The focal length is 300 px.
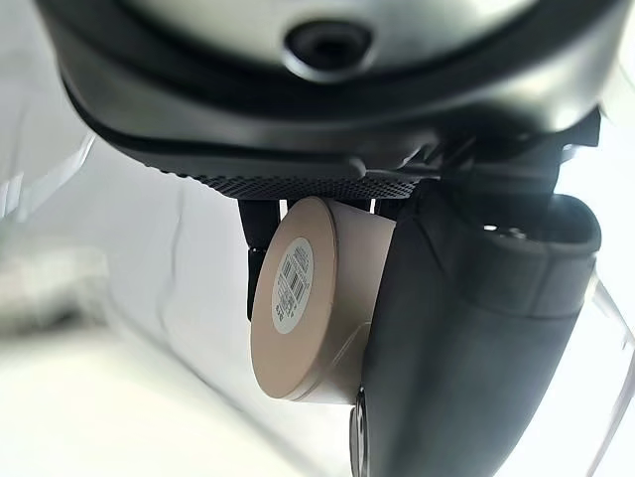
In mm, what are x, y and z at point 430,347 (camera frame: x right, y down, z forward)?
(22, 22, 68)

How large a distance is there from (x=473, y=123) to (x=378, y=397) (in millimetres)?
71

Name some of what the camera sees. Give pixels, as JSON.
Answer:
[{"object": "barcode sticker", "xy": [294, 280]}]

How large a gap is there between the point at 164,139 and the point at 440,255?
0.201ft

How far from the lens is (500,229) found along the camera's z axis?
0.06 metres

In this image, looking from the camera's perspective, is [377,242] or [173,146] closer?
[173,146]

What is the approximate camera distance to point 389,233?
0.337 ft

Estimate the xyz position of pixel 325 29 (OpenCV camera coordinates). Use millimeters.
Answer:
(-1, -31, 42)

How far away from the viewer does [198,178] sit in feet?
0.27

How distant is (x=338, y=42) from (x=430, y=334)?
0.06 m

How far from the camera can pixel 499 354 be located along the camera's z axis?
6.3cm

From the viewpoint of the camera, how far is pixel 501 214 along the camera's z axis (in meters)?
0.06

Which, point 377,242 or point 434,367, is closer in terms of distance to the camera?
point 434,367

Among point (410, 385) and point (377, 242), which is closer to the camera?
point (410, 385)

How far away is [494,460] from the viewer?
0.234 feet

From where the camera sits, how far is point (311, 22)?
0.135ft

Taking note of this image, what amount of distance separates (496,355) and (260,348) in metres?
0.08

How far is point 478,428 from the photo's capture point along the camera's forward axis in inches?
2.72
